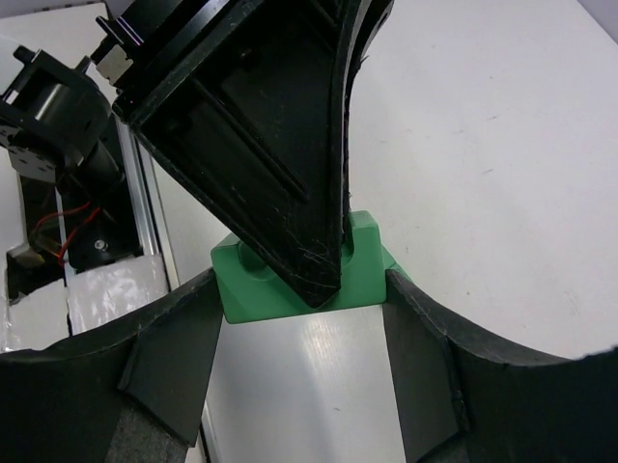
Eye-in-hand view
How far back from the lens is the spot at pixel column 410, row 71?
Roughly 523 millimeters.
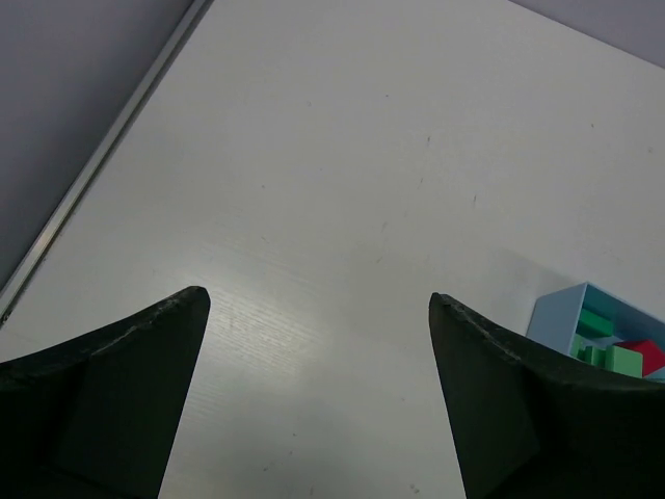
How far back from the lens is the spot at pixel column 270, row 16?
Roughly 479 millimeters.
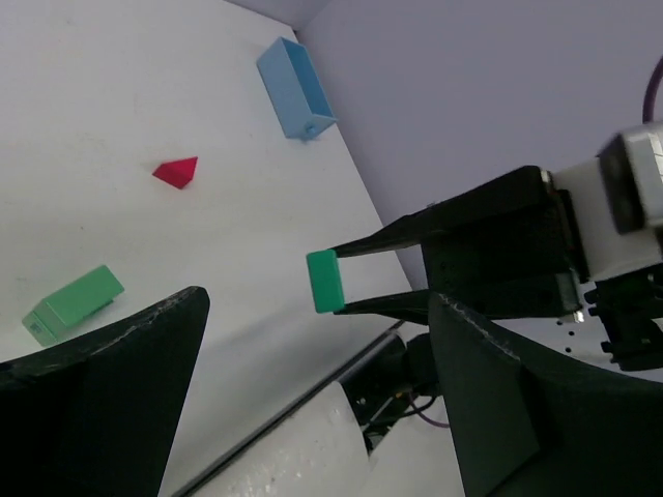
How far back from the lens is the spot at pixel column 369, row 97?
Roughly 899 millimeters.
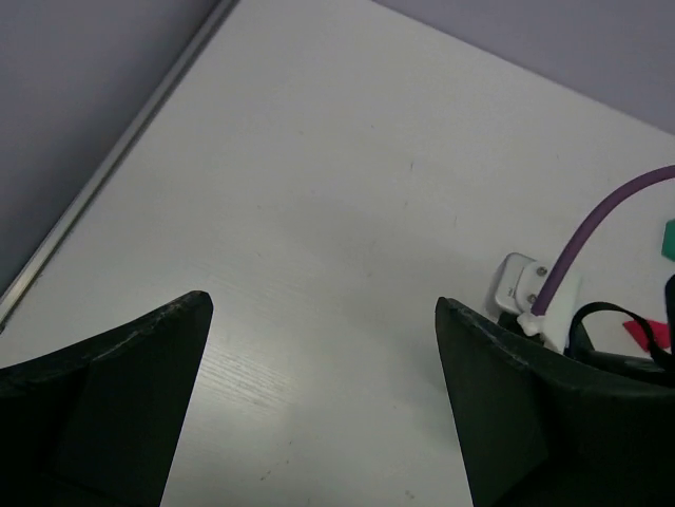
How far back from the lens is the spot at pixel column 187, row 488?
Roughly 339 millimeters.
